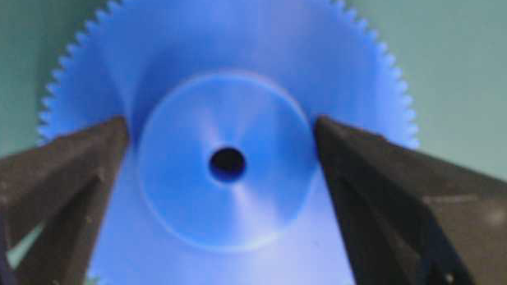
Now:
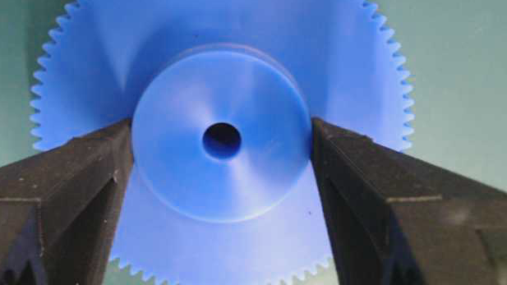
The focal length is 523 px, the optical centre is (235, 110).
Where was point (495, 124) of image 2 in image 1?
[497, 101]
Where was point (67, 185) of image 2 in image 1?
on the gripper
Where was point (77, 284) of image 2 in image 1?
on the gripper
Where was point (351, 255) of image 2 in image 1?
on the gripper
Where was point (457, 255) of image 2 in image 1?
on the gripper
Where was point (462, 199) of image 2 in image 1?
on the gripper
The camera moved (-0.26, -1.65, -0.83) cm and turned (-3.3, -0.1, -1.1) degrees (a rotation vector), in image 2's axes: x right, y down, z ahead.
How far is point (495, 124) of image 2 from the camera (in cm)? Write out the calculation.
In image 1: (497, 101)
Lens distortion: small
Without the rotation = (497, 101) rotated by (3.3, 0.1, 1.1) degrees = (499, 76)
Shift in y = 76 - 124 = -48 px
Pixels from centre = 76 - 110 = -34 px
Depth = (focal length * move down - pixels from centre * move ahead) / shift = (523 * (-1.65) - (-34) * (-0.83)) / (-48) = (-862.95 - 28.22) / (-48) = -891.17 / (-48) = 18.6 cm
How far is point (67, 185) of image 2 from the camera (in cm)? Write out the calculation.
In image 1: it moves with the camera, so can't triangulate
Depth ~ 11.2 cm
